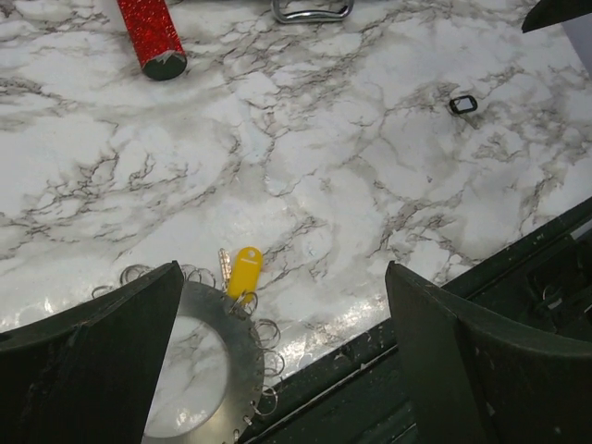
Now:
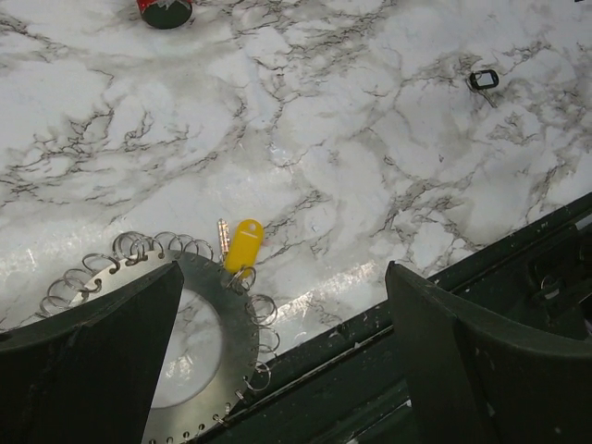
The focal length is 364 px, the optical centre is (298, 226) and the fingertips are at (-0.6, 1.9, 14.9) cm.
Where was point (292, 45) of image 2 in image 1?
[280, 86]
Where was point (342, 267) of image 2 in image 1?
[342, 289]
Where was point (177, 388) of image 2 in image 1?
[185, 417]
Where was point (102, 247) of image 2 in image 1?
[110, 280]
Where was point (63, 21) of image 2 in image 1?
[73, 80]
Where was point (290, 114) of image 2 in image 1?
[282, 147]
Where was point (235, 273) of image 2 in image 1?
[237, 298]
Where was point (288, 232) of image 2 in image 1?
[286, 257]
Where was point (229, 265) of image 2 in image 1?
[232, 291]
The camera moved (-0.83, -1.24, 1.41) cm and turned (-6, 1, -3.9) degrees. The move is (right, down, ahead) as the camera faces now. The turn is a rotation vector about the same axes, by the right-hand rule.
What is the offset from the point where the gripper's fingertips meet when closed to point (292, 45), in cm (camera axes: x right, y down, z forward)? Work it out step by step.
In image 1: (280, 86)
Lens distortion: small
Without the rotation = (280, 86) rotated by (6, -1, 3.9) degrees = (284, 39)
Disparity in x = 284 − 292 = -8 px, too small to triangulate
Estimated depth ≈ 33.6 cm
Right of the camera = (x − centre x) × depth ÷ focal length = (292 − 298) × 33.6 ÷ 364 = -0.6 cm
Down from the camera = (y − centre y) × depth ÷ focal length = (45 − 226) × 33.6 ÷ 364 = -16.7 cm
From the fingertips = (right, down, depth) − fingertips = (-0.6, -16.7, 33.6) − (-0.6, 1.9, 14.9) = (0.0, -18.6, 18.7) cm
If I closed now, would that point be between the fingertips? no
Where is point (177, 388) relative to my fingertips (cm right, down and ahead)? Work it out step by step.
In image 1: (185, 417)
Lens distortion: small
Without the rotation = (185, 417) rotated by (6, -1, 3.9) degrees = (172, 364)
Disparity in y = 364 − 388 = -24 px
Pixels from centre = 364 − 226 = 138 px
Depth = (focal length × move down − pixels from centre × move ahead) ÷ disparity = (364 × (-1.24) − 138 × 1.41) ÷ (-24) = (-451.36 − 194.58) ÷ (-24) = -645.94 ÷ (-24) = 26.9 cm
Right of the camera ≈ -9.1 cm
Down from the camera ≈ 12.2 cm
From the fingertips = (right, down, depth) − fingertips = (-9.1, 12.2, 26.9) − (-0.6, 1.9, 14.9) = (-8.5, 10.3, 12.0) cm
If I closed now, would that point be between the fingertips? no
